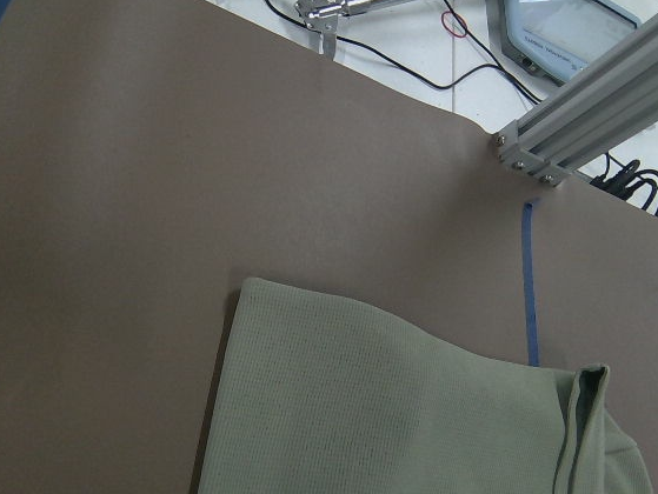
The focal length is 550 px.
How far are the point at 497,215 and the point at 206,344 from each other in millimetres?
262

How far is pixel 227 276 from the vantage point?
0.312 metres

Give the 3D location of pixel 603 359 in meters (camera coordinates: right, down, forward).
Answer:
(0.219, 0.090, 0.435)

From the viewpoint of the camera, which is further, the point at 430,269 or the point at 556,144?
the point at 556,144

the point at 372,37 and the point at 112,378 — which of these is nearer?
the point at 112,378

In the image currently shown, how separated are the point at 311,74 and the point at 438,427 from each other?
261 mm

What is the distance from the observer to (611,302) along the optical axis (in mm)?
469

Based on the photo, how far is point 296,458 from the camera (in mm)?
289

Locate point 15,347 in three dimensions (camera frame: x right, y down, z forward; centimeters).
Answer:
(-14.4, 4.6, 24.9)

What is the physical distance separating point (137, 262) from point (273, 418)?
11.1cm

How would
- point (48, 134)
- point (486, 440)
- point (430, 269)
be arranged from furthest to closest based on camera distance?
point (430, 269)
point (486, 440)
point (48, 134)

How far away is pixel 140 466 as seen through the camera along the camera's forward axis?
25.4 cm

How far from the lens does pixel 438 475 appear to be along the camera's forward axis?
325 millimetres

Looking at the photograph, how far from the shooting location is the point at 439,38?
2.252ft

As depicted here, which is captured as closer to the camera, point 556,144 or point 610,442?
point 610,442

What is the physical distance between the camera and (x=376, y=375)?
331 millimetres

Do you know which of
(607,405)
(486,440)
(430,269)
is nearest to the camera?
(486,440)

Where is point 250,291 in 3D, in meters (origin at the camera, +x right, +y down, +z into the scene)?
(-0.045, 0.025, 0.313)

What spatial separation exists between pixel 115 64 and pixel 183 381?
195 millimetres

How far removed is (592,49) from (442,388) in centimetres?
66.6

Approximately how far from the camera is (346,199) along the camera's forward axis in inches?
14.79

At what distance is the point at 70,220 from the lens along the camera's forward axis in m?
0.284

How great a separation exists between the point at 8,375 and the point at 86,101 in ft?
0.518
